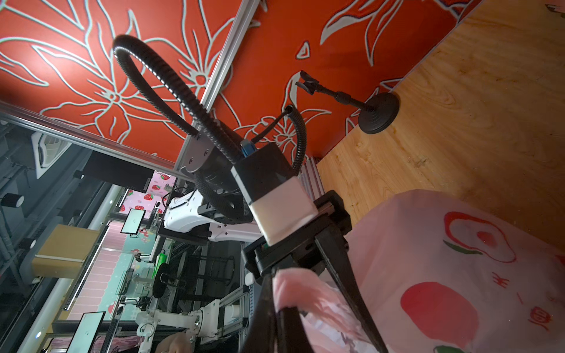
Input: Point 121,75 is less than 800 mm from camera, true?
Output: Yes.
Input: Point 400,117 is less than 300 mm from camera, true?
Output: No.
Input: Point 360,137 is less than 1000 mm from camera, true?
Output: Yes.
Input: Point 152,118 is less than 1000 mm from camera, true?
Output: Yes.
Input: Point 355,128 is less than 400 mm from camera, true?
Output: No.
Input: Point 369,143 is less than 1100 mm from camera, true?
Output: Yes.
